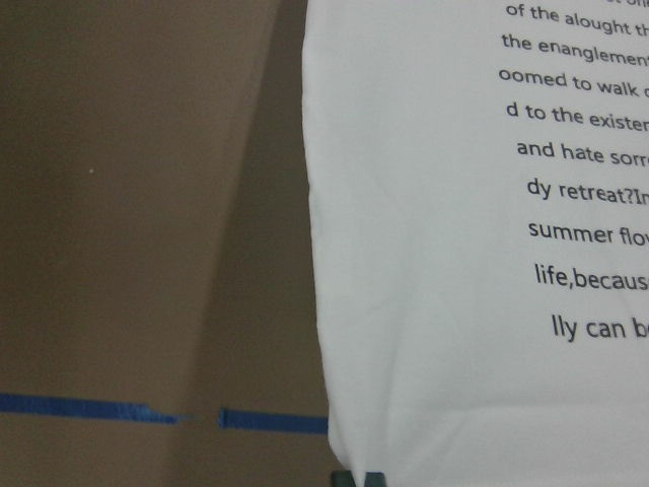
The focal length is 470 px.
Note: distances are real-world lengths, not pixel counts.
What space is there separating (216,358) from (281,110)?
14.8 centimetres

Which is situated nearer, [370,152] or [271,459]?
[370,152]

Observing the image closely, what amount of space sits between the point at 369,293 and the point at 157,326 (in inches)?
4.81

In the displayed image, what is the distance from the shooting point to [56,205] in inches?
10.09

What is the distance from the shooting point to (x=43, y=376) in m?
0.252

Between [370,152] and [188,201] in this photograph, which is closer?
[370,152]

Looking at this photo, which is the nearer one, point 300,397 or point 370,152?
point 370,152

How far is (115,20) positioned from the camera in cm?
26.4

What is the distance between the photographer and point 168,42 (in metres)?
0.268

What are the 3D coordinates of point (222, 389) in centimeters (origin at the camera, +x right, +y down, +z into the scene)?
(-5.7, 8.0, 26.5)

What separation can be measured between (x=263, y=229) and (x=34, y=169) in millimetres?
127

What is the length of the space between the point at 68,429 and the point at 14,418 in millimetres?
28

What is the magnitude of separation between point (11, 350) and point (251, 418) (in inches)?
5.25

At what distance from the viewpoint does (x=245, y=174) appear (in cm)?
27.3

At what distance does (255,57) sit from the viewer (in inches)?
10.85

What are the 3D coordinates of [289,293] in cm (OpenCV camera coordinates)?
(-2.1, 2.8, 27.4)

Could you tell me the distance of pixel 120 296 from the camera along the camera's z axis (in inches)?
10.22

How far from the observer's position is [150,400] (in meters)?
0.259

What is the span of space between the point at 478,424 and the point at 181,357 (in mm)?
159

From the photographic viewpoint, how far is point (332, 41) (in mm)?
259

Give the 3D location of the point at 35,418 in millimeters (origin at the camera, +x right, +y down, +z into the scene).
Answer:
(-154, 92, 250)
